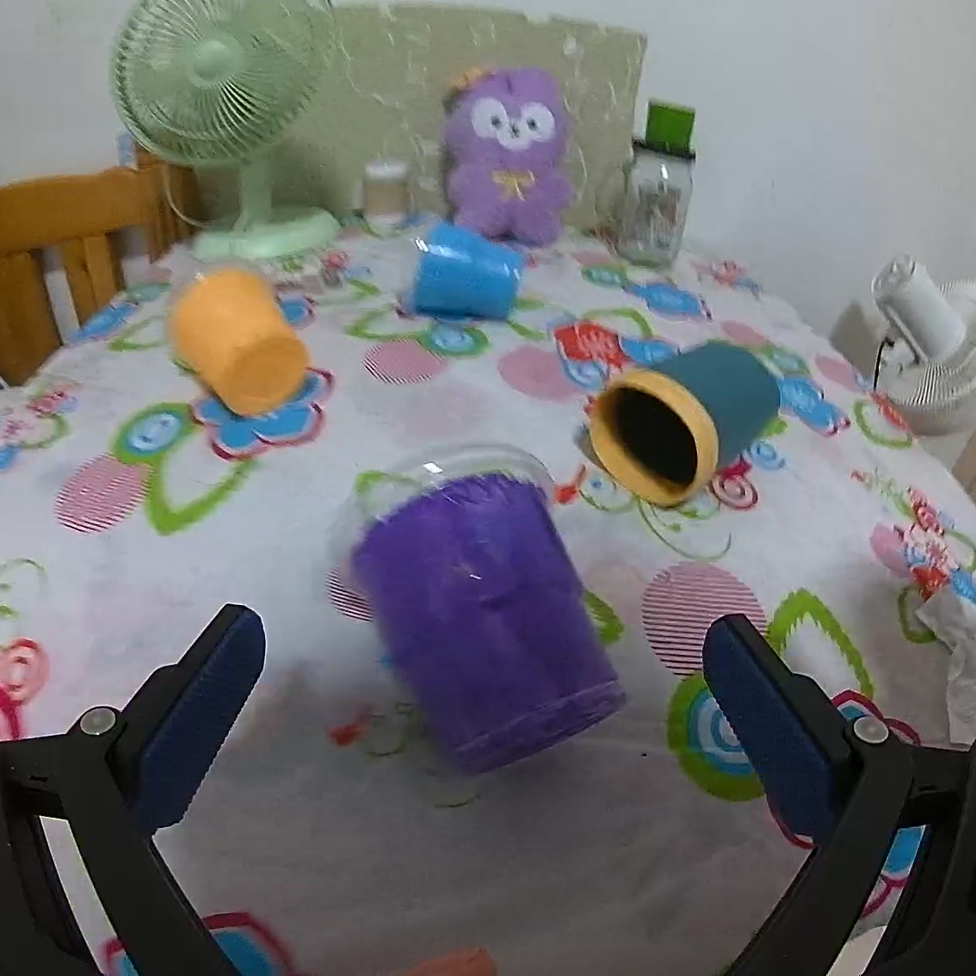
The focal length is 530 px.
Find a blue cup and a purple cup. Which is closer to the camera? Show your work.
Blue cup: at (467, 274), depth ≈ 35.5 cm
Purple cup: at (467, 577), depth ≈ 12.9 cm
Comparison: 12.9 < 35.5
Answer: purple cup
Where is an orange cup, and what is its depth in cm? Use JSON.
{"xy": [228, 329], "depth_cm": 25.0}
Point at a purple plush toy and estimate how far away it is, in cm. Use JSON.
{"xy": [506, 126], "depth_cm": 49.1}
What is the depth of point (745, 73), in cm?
50.0
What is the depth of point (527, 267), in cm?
49.0
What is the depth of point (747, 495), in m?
0.255
